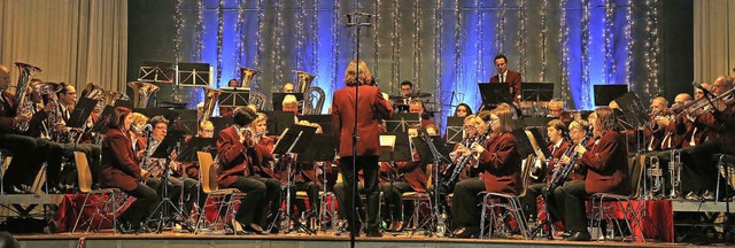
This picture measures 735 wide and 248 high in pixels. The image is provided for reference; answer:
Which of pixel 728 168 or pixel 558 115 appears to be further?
pixel 558 115

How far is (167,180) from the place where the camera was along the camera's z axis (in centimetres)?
1041

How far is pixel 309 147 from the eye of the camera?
32.2ft

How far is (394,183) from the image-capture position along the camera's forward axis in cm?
1116

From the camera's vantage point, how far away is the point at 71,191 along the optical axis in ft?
36.2

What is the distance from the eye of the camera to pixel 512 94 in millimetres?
13430

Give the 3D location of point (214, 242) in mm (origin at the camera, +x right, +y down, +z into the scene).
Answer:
(-1435, 1113, 9195)

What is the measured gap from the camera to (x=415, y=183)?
36.0 ft

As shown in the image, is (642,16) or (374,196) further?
(642,16)

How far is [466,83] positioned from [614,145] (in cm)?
723

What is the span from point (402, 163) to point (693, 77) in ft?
22.5

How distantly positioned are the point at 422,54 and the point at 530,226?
6309 millimetres

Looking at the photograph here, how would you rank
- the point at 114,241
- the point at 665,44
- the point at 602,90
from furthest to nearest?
the point at 665,44, the point at 602,90, the point at 114,241

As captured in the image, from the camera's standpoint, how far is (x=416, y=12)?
54.3 feet

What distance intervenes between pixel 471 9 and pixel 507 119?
6867 millimetres

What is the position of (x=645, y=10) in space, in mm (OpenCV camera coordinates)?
(4586, -1863, 16172)

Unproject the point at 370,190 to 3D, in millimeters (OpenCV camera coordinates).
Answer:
(28, 648, 9633)

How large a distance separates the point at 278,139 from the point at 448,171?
1.95 m

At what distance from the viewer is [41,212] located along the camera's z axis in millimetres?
11836

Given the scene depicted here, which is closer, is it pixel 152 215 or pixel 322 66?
pixel 152 215

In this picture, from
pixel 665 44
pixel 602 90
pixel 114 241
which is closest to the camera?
pixel 114 241

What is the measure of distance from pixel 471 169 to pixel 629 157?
1.80 m

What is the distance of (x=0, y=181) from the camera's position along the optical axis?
32.0 ft
